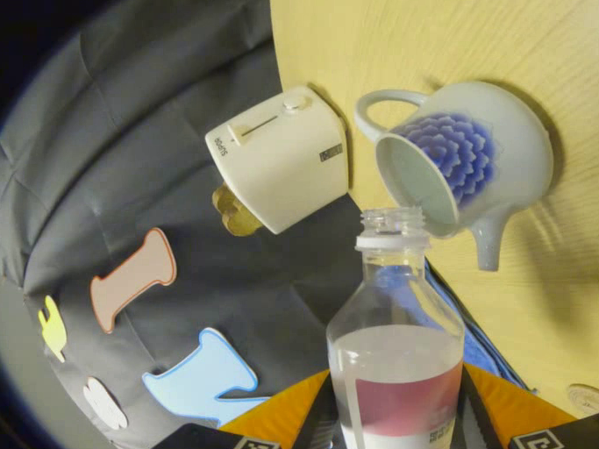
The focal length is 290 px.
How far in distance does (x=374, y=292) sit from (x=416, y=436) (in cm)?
8.3

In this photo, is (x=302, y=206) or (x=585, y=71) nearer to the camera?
(x=585, y=71)

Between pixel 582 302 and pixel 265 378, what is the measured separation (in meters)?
0.547

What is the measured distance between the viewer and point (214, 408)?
0.482 meters

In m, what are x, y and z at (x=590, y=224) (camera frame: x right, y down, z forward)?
(0.149, -0.005, 0.087)

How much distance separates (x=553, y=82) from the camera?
0.068 m

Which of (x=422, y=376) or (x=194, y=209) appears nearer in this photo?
(x=422, y=376)

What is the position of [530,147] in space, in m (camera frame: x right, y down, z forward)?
(0.088, -0.039, 0.080)

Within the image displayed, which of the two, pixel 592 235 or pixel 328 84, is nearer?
pixel 592 235

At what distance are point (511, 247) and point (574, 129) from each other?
0.439 feet

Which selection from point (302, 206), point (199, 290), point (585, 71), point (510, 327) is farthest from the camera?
point (199, 290)

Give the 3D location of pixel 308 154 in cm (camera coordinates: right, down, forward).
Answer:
(0.7, -9.8, 34.0)

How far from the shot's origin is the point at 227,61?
0.667m

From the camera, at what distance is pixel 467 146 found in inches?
3.36

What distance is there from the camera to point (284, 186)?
37.4cm

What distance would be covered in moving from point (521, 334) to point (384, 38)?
356 millimetres

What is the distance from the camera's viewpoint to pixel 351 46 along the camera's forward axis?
0.640 ft

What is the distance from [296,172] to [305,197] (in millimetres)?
71

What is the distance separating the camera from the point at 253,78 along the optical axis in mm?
701

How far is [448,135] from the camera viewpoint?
0.288 feet

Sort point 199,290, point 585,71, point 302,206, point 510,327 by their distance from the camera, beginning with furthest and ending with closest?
point 199,290, point 302,206, point 510,327, point 585,71

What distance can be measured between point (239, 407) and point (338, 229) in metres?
0.483

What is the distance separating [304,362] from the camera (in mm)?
483
